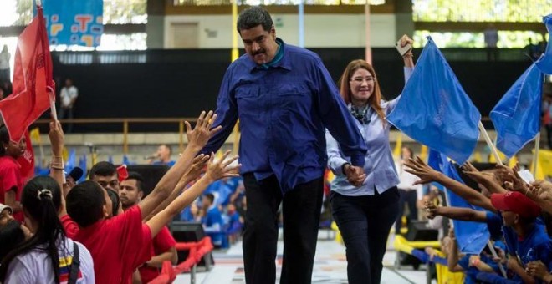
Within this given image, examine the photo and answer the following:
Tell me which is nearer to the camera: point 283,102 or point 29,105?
point 283,102

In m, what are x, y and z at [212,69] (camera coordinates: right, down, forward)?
(-1.65, -1.89, 23.97)

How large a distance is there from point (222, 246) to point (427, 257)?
6.56 m

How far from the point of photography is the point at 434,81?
5559mm

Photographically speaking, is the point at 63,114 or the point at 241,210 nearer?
the point at 241,210

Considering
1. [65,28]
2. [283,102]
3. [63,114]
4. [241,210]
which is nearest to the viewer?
[283,102]

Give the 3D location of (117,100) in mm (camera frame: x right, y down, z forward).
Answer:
(-4153, -1085, 23984)

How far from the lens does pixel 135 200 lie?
6020mm

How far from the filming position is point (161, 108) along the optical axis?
79.5 feet

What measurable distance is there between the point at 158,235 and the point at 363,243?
160cm

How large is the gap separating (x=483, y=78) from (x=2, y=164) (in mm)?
19579

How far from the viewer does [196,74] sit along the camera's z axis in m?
24.0

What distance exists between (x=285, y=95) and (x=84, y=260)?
4.21ft

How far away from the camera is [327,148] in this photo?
511cm

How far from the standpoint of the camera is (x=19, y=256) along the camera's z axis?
3.58m

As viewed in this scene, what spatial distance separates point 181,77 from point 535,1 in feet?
37.6

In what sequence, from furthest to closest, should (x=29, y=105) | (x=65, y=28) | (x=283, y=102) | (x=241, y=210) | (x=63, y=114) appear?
(x=63, y=114) > (x=241, y=210) > (x=65, y=28) > (x=29, y=105) > (x=283, y=102)

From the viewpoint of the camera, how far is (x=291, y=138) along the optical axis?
4.37 meters

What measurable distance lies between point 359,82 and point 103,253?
2.08 metres

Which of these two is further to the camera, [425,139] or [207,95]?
[207,95]

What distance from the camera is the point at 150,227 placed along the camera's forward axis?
3945 millimetres

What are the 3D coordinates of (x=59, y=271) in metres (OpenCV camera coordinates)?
(-0.85, 0.51, 3.58)

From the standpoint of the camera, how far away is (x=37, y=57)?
5340mm
